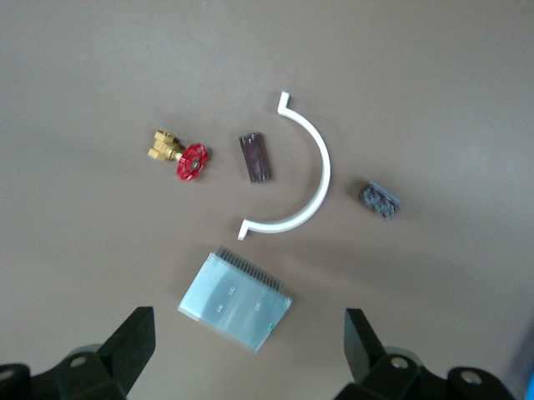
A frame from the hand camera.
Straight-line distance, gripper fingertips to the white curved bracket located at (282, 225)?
It's 27.5 centimetres.
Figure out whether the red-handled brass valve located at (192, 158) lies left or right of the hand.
Going by the photo, left.
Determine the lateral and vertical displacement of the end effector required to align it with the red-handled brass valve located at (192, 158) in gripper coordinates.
Move 8.7 centimetres left and 9.7 centimetres up.
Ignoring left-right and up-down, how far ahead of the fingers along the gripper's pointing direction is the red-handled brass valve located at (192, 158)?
Close to 24.9 centimetres.
